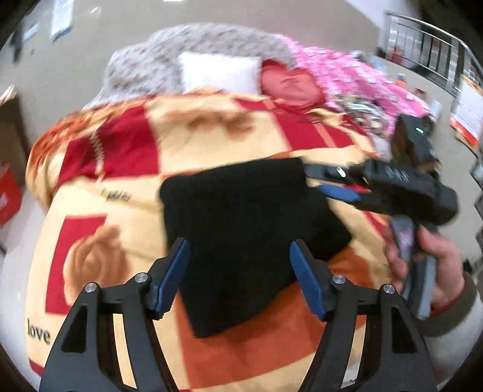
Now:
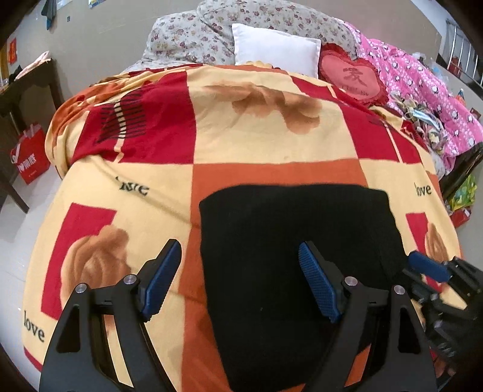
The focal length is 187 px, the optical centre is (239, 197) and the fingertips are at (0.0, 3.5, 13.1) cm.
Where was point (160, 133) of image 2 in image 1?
[132, 154]
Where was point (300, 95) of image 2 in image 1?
[236, 112]
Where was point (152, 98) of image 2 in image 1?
[122, 128]
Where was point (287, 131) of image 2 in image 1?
[229, 141]
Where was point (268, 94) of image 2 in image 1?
[212, 114]
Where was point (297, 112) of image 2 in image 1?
[235, 125]
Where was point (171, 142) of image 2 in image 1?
[142, 160]
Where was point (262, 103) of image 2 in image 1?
[208, 122]
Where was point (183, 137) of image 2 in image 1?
[151, 156]
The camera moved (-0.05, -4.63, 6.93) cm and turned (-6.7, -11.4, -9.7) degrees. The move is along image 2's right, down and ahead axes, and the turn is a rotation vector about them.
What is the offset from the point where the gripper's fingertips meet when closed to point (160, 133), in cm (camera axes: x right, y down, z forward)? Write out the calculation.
Same point in image 1: (132, 154)
Lens distortion: too large to triangulate
Depth ~ 25.2 cm
Right of the camera ~ -11.9 cm
Down from the camera ~ -9.8 cm
From the fingertips = (right, down, depth) - fingertips = (-11.9, -9.8, 25.2) - (0.0, 3.5, 13.1) = (-11.9, -13.3, 12.1) cm
Between the fingers? no
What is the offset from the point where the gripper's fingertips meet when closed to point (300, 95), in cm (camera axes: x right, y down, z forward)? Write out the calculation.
Same point in image 1: (236, 112)
Lens distortion: too large to triangulate
Depth ~ 26.0 cm
Right of the camera ~ 9.9 cm
Down from the camera ~ -16.7 cm
From the fingertips = (right, down, depth) - fingertips = (9.9, -16.7, 26.0) - (0.0, 3.5, 13.1) = (9.9, -20.2, 12.9) cm
Between the fingers? no
